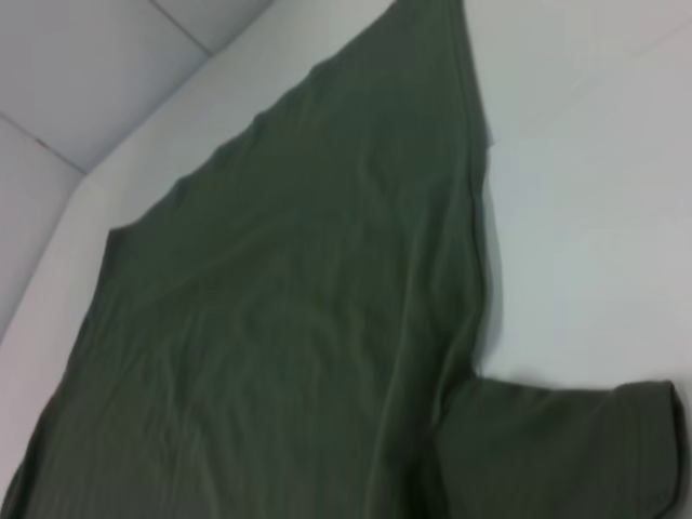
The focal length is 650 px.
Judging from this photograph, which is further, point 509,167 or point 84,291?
point 84,291

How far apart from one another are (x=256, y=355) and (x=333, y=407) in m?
0.106

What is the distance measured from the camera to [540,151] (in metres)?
0.354

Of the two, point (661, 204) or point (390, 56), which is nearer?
point (661, 204)

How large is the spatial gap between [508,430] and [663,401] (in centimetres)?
6.0

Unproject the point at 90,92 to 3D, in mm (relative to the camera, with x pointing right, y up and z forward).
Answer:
(-417, 270, 1053)

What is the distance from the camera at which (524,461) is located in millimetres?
252

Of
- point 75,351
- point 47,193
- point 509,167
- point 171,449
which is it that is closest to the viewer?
point 509,167

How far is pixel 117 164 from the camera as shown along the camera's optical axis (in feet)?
3.482

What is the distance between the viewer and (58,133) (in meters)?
1.120

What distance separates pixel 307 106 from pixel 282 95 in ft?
0.268

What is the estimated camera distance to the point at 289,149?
1.956ft

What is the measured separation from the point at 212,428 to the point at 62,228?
0.789m

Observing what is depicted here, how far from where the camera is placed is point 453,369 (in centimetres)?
29.6

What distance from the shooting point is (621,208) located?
0.295 metres

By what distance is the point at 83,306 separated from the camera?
780 mm

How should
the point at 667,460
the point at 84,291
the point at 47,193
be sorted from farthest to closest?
1. the point at 47,193
2. the point at 84,291
3. the point at 667,460

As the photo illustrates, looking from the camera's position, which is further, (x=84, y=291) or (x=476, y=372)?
(x=84, y=291)

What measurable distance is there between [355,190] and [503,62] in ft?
0.428

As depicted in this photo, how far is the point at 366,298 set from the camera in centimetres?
38.4

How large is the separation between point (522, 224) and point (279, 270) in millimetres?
207

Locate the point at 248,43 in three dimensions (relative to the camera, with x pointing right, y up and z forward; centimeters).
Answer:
(-14.2, 30.0, 90.4)

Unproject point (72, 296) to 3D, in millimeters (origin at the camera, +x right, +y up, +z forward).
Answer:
(-352, -44, 833)
